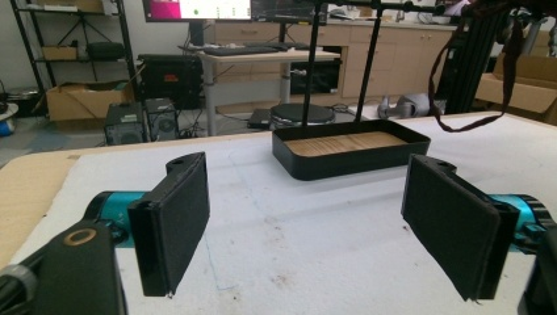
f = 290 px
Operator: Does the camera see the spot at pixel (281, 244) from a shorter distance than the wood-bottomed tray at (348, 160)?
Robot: Yes
